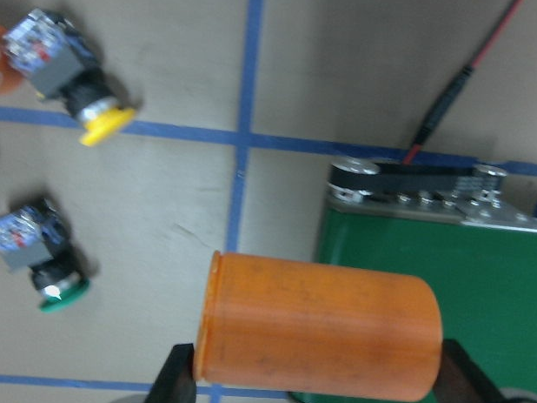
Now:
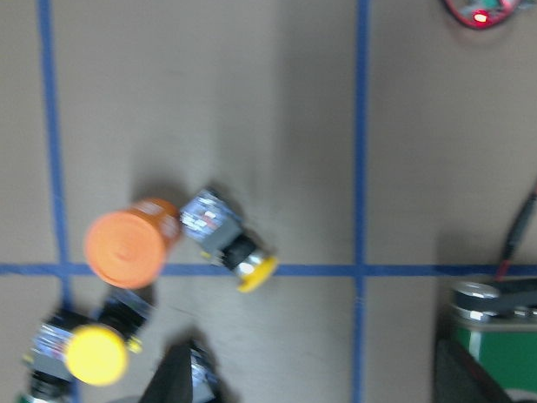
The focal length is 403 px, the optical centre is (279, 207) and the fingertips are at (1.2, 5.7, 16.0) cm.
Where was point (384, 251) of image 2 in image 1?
[275, 120]
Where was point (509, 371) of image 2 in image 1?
[374, 260]
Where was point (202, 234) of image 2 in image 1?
[32, 67]
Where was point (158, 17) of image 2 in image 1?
out of view
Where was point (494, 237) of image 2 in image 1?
[412, 116]
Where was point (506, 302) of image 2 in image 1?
[385, 182]
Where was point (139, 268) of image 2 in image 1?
out of view
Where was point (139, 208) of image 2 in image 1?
out of view
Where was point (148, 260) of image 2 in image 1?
out of view
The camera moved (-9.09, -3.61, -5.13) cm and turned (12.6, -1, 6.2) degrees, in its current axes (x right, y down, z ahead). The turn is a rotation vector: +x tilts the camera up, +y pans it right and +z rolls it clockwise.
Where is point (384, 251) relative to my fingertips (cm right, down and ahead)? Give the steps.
Same point in image 1: (275, 120)
Lens distortion: small
Without the rotation = (275, 120) rotated by (-12.6, 1, -6.2) degrees = (278, 210)
Disparity in x = 278 − 384 = -106 px
Pixels from centre = 278 − 279 = -1 px
Depth = (focal length × move right − pixels from centre × move ahead) ÷ disparity = (403 × (-9.09) − (-1) × (-5.13)) ÷ (-106) = (-3663.27 − 5.13) ÷ (-106) = -3668.4 ÷ (-106) = 34.6 cm
Right of the camera = (x − centre x) × depth ÷ focal length = (384 − 279) × 34.6 ÷ 403 = 9.0 cm
Down from the camera = (y − centre y) × depth ÷ focal length = (251 − 207) × 34.6 ÷ 403 = 3.8 cm
From the fingertips = (right, down, depth) − fingertips = (9.0, 3.8, 34.6) − (1.2, 5.7, 16.0) = (7.8, -1.9, 18.6) cm
Would closing now pinch that exact spot? no
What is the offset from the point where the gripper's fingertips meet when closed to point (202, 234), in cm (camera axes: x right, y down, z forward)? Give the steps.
Same point in image 1: (32, 67)
Lens distortion: small
Without the rotation = (32, 67) rotated by (-12.6, 1, -6.2) degrees = (43, 187)
Disparity in x = 43 − 202 = -159 px
Pixels from centre = 43 − 279 = -236 px
Depth = (focal length × move right − pixels from centre × move ahead) ÷ disparity = (403 × (-9.09) − (-236) × (-5.13)) ÷ (-159) = (-3663.27 − 1210.68) ÷ (-159) = -4873.95 ÷ (-159) = 30.7 cm
Right of the camera = (x − centre x) × depth ÷ focal length = (202 − 279) × 30.7 ÷ 403 = -5.9 cm
Down from the camera = (y − centre y) × depth ÷ focal length = (234 − 207) × 30.7 ÷ 403 = 2.1 cm
From the fingertips = (right, down, depth) − fingertips = (-5.9, 2.1, 30.7) − (1.2, 5.7, 16.0) = (-7.1, -3.6, 14.7) cm
Would closing now pinch that exact spot? no
